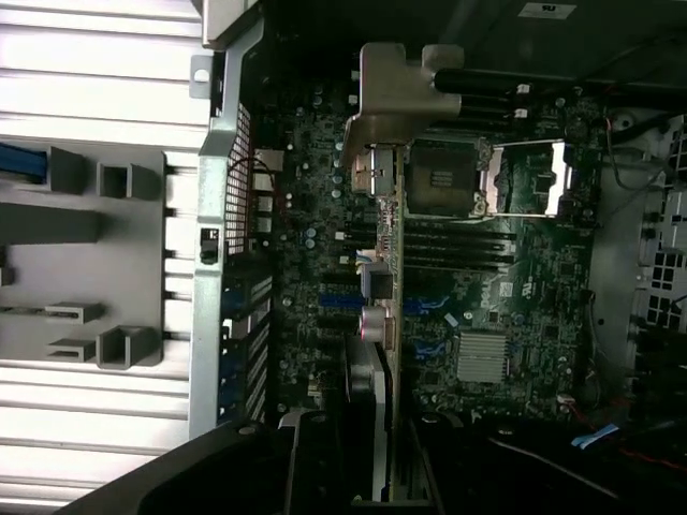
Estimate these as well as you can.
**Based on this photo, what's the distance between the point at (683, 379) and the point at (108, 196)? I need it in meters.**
0.485 m

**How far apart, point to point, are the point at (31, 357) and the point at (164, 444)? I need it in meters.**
0.155 m

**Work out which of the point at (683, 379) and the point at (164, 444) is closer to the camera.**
the point at (683, 379)

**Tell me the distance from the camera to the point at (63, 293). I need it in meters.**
0.403 m

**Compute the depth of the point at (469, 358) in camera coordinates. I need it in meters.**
0.385 m

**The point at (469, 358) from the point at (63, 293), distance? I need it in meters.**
0.389 m

